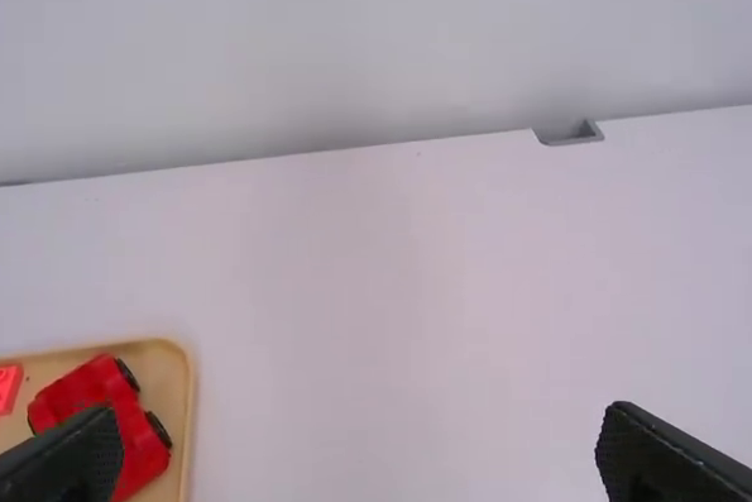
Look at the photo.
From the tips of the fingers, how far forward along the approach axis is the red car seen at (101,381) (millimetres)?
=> around 174 millimetres
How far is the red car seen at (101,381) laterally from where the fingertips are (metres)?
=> 0.165 metres to the left
